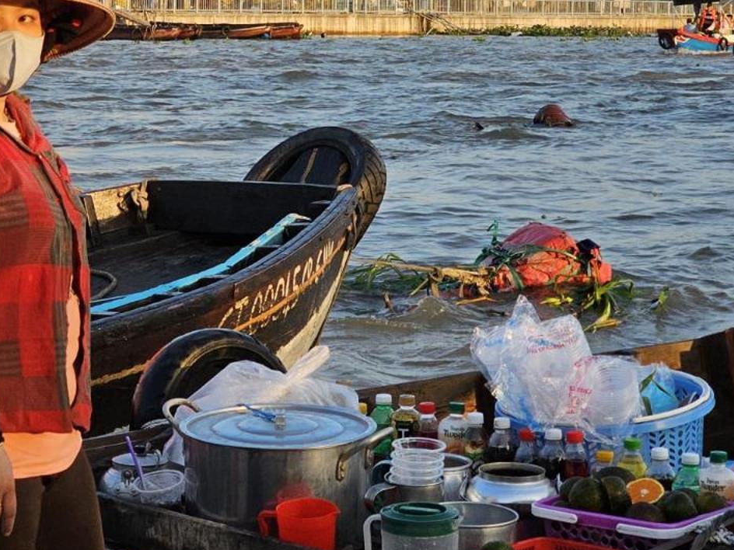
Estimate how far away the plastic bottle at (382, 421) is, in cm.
517.6
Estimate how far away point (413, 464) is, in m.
4.395
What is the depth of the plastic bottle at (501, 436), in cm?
502.7
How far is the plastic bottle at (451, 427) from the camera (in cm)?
518.4
